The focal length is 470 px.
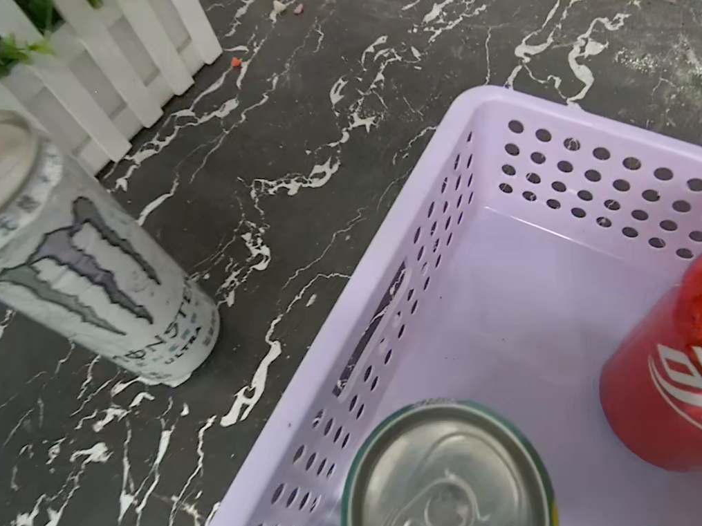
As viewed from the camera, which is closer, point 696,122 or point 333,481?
point 333,481

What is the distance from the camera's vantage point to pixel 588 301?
25.6 centimetres

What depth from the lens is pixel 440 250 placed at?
263mm

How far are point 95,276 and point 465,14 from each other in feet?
1.141

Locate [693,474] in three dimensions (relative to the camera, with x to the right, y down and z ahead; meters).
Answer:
(0.168, 0.097, 0.205)

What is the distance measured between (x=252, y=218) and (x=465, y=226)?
149mm

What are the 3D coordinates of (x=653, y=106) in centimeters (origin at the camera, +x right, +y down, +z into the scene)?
(21.8, -10.5, 31.6)

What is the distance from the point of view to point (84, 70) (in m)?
0.359

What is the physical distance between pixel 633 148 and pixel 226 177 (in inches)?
10.76

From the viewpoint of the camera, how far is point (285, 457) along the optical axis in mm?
177

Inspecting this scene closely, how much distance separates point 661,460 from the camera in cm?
19.8

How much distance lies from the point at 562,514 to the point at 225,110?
35.9 cm

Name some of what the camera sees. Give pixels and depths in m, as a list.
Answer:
- basket (588, 183): 0.242 m

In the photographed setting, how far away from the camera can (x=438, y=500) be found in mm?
125

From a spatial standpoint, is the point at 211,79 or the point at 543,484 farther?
the point at 211,79

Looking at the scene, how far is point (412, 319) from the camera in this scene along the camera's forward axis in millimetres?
257

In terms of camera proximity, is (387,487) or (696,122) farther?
(696,122)

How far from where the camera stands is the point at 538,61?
0.358 m
